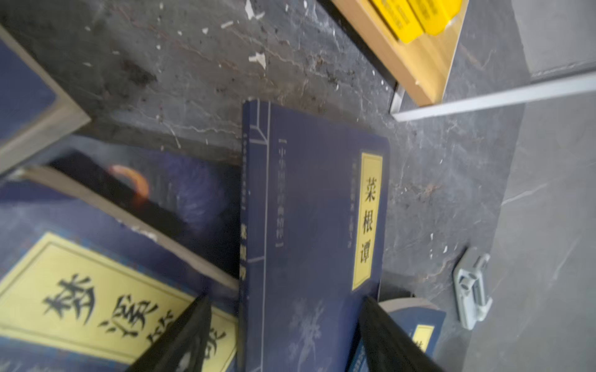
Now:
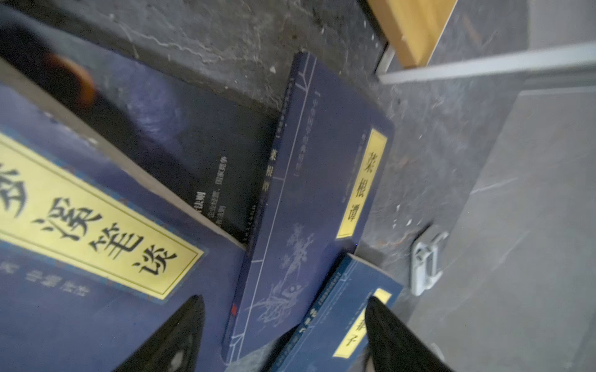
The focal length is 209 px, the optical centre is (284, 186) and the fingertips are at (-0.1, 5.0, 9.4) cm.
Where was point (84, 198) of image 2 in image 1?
[144, 291]
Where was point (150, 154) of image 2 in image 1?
[198, 237]
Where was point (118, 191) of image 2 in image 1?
[173, 277]
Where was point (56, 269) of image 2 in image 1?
[116, 369]
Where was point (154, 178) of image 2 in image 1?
[202, 258]
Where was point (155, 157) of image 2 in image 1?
[203, 240]
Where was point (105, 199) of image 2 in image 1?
[161, 288]
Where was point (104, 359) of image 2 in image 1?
out of view
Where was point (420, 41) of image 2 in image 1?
[433, 80]
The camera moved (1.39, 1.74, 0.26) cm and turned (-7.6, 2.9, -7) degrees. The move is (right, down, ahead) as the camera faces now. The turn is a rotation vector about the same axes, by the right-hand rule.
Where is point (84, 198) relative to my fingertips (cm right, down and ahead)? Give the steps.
Same point in image 1: (144, 291)
Lens distortion: small, but non-square pixels can throw off triangulation
Estimated depth ≈ 8.0 cm
Right of the camera = (x − centre x) × depth ÷ focal length = (84 − 284) × 8.0 ÷ 209 = -7.7 cm
Down from the camera = (y − centre y) × depth ÷ focal length = (198 − 186) × 8.0 ÷ 209 = 0.5 cm
From the fingertips = (right, down, depth) − fingertips = (-7.7, 0.5, 8.0) − (-0.1, 5.0, 9.4) = (-7.6, -4.5, -1.4) cm
Is that point where the fingertips would close? no
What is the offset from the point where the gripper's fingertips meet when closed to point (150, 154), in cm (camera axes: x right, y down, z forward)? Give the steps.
Same point in image 1: (198, 237)
Lens distortion: small, but non-square pixels can throw off triangulation
Estimated depth ≈ 9.9 cm
Right of the camera = (x − centre x) × depth ÷ focal length = (150 − 284) × 9.9 ÷ 209 = -6.3 cm
Down from the camera = (y − centre y) × depth ÷ focal length = (154 − 186) × 9.9 ÷ 209 = -1.5 cm
From the fingertips = (right, down, depth) − fingertips = (-6.3, -1.5, 9.9) − (-0.1, 5.0, 9.4) = (-6.2, -6.5, 0.5) cm
Is that point where the fingertips would close? no
